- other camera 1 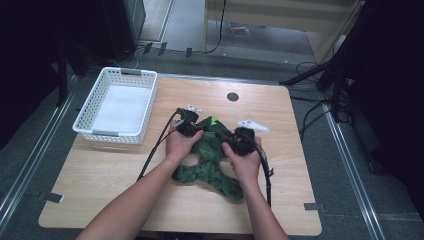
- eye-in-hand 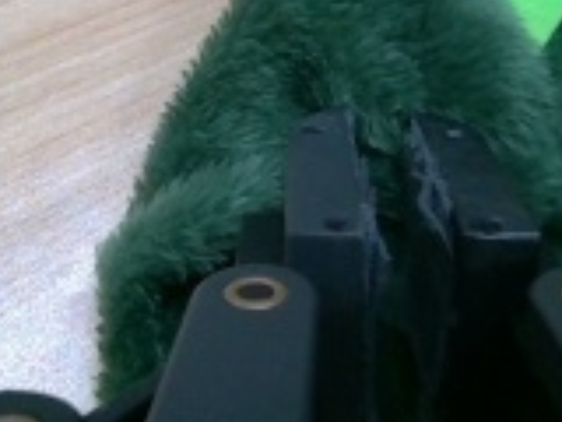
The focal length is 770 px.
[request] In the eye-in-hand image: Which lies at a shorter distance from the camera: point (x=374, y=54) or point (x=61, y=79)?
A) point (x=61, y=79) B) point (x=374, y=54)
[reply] B
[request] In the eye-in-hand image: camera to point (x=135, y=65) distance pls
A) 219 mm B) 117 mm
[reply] B
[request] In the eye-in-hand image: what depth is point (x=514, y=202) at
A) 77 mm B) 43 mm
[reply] A
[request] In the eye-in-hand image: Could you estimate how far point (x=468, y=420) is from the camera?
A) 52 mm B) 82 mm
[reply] B
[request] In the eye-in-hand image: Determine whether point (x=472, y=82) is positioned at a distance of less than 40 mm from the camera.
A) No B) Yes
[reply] A
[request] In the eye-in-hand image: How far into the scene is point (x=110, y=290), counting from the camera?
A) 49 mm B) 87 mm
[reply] B
